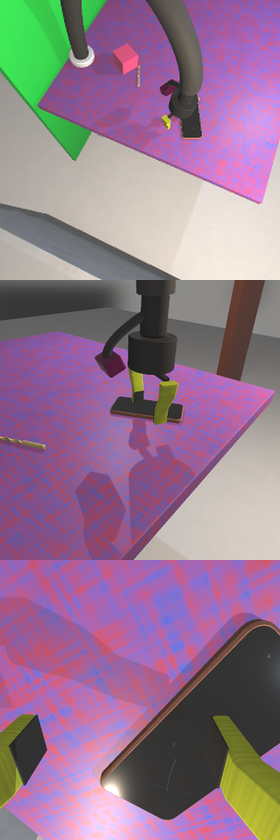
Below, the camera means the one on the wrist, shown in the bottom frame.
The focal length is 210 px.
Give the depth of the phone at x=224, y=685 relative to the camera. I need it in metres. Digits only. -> 0.106
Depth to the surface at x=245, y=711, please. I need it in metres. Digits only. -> 0.113
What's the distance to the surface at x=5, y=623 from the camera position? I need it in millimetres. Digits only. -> 104
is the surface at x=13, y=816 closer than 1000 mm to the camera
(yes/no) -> Yes
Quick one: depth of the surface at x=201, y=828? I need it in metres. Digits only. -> 0.176
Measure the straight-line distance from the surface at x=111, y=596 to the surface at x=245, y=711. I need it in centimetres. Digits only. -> 9.0
